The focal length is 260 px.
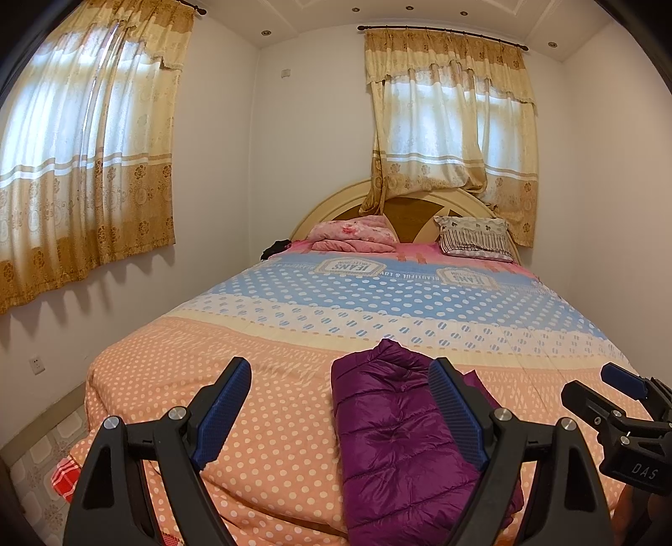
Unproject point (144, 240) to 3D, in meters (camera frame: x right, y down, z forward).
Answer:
(-1.162, -0.291, 1.206)

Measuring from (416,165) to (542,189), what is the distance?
110.3cm

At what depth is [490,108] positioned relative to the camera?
1429 mm

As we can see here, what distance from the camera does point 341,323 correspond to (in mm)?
713

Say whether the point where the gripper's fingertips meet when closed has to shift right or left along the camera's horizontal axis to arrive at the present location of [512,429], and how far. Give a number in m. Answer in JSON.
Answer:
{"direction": "right", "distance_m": 0.057}

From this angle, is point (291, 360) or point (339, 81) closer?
point (291, 360)

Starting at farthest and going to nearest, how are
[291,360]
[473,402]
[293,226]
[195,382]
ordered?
1. [293,226]
2. [291,360]
3. [195,382]
4. [473,402]

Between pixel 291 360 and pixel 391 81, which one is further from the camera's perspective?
pixel 391 81

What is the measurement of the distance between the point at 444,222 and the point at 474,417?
1.925m

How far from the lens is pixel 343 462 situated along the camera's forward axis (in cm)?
26.4

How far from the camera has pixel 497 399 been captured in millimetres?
401

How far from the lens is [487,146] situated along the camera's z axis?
1561 millimetres

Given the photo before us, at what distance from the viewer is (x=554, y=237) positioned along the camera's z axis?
1578 millimetres

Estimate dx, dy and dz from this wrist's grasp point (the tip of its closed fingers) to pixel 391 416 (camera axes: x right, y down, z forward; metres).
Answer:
(0.068, 0.127, 0.169)

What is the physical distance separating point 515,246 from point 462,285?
1151 millimetres

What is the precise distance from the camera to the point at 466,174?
5.368 feet

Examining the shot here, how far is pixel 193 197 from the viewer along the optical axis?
5.234 ft

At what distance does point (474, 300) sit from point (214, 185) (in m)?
1.966

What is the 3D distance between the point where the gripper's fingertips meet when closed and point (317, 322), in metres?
0.601

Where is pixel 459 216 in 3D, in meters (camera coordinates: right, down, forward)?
(0.925, -0.564, 1.780)

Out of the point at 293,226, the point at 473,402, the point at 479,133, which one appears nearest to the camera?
the point at 473,402

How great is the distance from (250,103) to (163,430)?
271.8cm

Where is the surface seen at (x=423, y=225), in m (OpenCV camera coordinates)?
(0.653, -0.497, 1.888)

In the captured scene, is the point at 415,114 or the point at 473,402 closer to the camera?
the point at 473,402

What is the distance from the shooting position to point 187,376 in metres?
0.445

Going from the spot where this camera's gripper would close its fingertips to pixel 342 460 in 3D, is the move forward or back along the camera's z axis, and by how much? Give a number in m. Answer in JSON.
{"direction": "forward", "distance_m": 0.137}

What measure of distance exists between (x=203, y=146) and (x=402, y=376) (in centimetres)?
203.3
